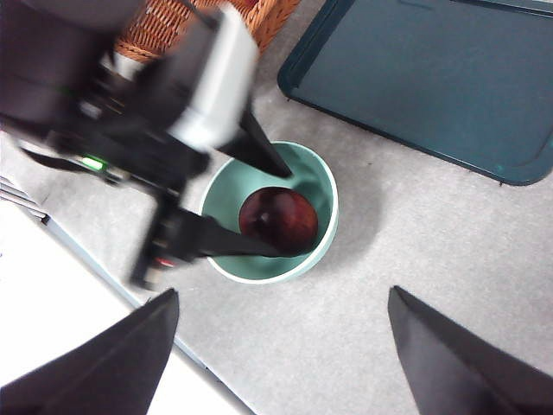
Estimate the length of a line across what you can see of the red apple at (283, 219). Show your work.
Physical size ≈ 6.4 cm
Endpoints: (246, 201), (316, 235)
Size in the image = √((316 - 246)² + (235 - 201)²) = 78 px
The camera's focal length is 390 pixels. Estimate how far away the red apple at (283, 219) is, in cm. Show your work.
Depth = focal length × physical size / size in the image = 390 × 6.4 / 78 = 32.0 cm
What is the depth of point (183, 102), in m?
0.176
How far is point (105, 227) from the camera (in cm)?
43.5
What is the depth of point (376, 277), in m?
0.310
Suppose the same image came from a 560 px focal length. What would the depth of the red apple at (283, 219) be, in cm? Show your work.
Depth = focal length × physical size / size in the image = 560 × 6.4 / 78 = 45.9 cm
